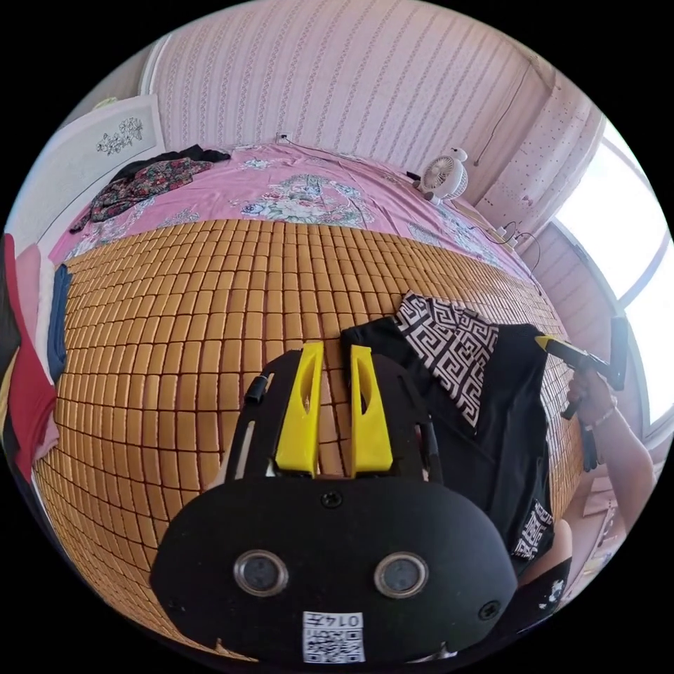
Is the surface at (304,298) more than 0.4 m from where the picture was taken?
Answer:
no
